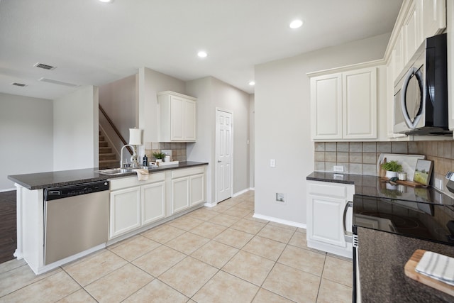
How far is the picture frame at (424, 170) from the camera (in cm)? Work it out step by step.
Endpoints: (426, 159), (421, 184)
True span ≈ 25.7 cm
Span in pixels = √((426 - 421)² + (184 - 159)²) = 25 px
Focal length ≈ 200 px
Depth = focal length × true span / span in pixels = 200 × 25.7 / 25 = 205.6 cm
